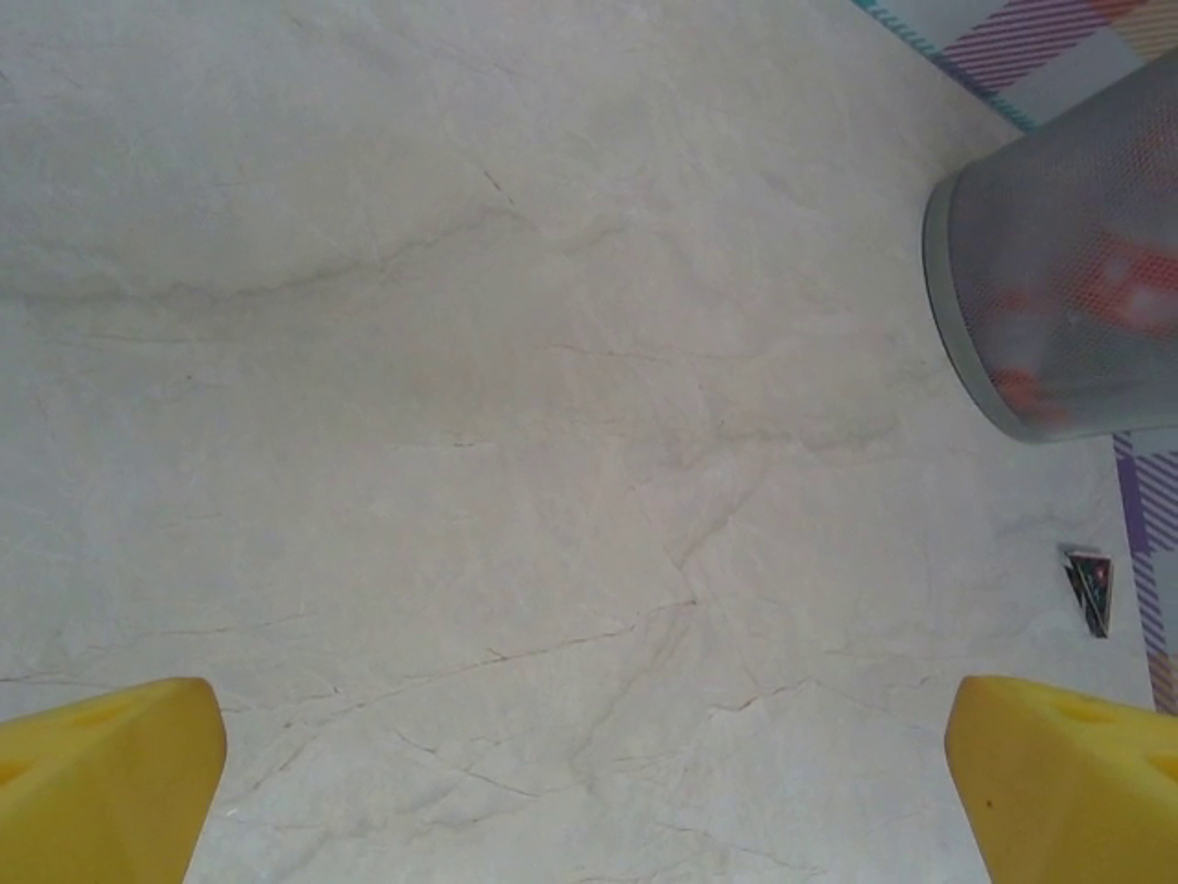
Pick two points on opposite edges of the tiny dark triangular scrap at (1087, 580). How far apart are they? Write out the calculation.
Actual size ≈ 4.9 cm
Edge pixels: (1087, 553), (1087, 621)
Apparent size = 621 − 553 = 68 px
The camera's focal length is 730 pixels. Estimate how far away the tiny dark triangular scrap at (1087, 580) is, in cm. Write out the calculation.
Depth = focal length × actual size ÷ apparent size = 730 × 4.9 ÷ 68 = 52.6 cm
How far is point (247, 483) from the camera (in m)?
0.228
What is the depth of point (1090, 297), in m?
0.406
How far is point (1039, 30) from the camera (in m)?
0.569
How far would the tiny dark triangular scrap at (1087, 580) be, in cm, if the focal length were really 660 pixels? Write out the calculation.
Depth = focal length × actual size ÷ apparent size = 660 × 4.9 ÷ 68 = 47.6 cm
